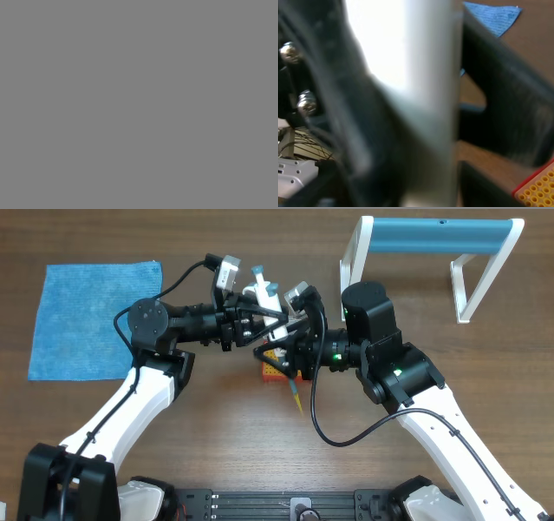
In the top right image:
Vertical offset of the tip box seen at (553,184) w.r.t. gripper axis, tool frame. [inches] Roughly is fine.
5 inches down

How far left/right must the TCP travel to sit in line with the tip box seen at (553,184) (inches)? Roughly is fine.
7 inches right

Would the hand remain short of the tip box seen at (553,184) following a 2 inches forward move along its axis? Write 1 for yes and 0 for no.
1

